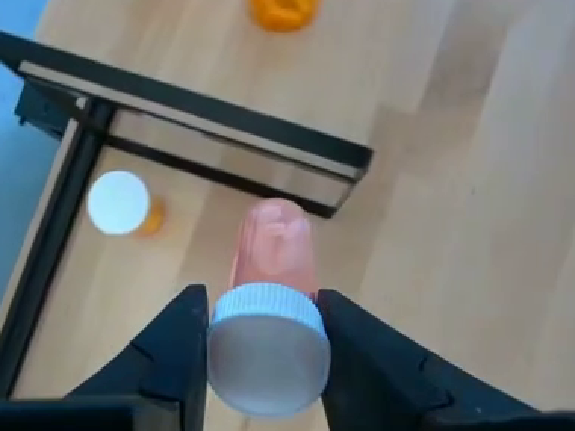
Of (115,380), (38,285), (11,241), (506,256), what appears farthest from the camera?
(11,241)

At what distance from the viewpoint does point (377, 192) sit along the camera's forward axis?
1.343 ft

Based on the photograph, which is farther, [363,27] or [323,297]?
[363,27]

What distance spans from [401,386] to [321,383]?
29mm

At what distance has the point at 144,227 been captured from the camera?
14.00 inches

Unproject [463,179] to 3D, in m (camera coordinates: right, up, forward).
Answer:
(0.139, 0.029, 0.413)

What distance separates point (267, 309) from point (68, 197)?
0.344 metres

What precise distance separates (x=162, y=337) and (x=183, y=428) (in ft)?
0.067

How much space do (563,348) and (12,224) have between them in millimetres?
1183

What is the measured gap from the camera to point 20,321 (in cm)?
36.6

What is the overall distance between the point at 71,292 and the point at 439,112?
337mm

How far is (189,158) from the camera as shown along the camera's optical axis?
0.408 metres

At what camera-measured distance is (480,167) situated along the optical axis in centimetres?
41.5

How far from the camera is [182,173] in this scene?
0.405 metres

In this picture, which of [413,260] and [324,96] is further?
[413,260]

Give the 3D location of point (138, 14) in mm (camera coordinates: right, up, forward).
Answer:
(-85, 115, 274)

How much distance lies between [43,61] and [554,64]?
1.283 ft

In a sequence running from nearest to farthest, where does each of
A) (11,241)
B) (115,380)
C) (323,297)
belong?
(115,380) < (323,297) < (11,241)

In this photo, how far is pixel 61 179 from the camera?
0.382 m

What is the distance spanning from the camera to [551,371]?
39.4 cm

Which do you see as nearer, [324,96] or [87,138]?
[324,96]

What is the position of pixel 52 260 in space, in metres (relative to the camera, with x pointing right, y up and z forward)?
(-0.192, -0.037, 0.377)

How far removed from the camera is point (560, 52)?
1.413 feet
